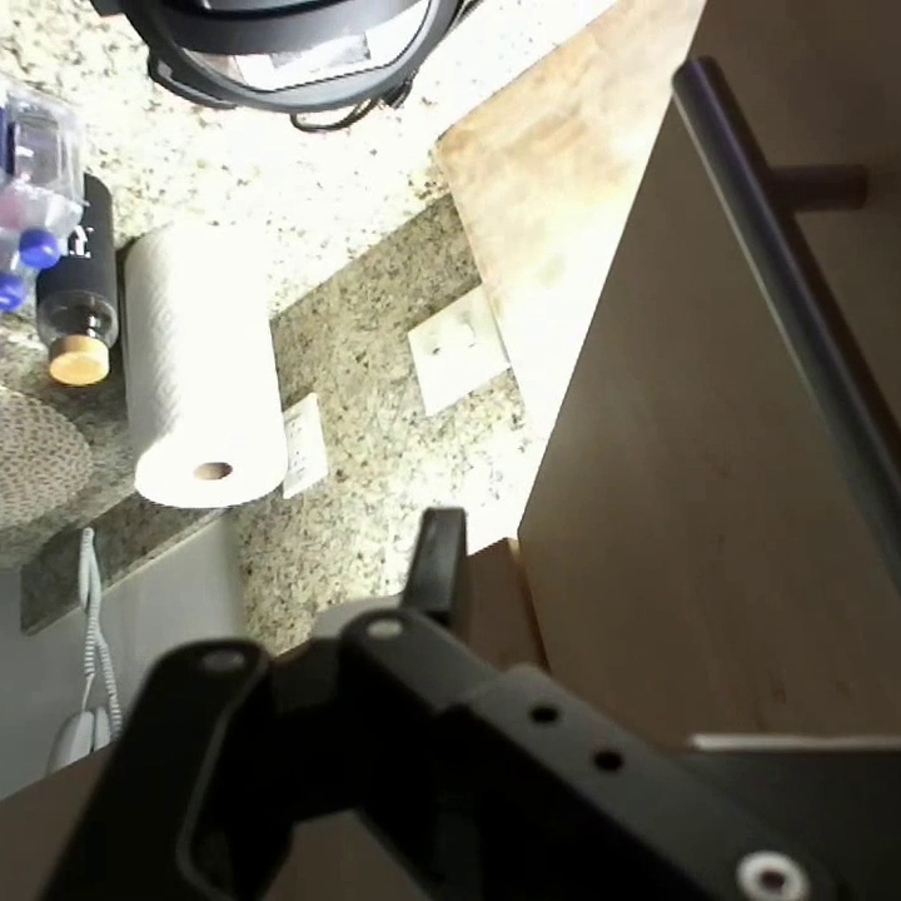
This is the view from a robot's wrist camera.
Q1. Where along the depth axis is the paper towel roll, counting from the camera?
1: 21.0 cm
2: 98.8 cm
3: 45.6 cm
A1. 2

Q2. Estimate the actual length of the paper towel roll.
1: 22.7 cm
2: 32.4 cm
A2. 2

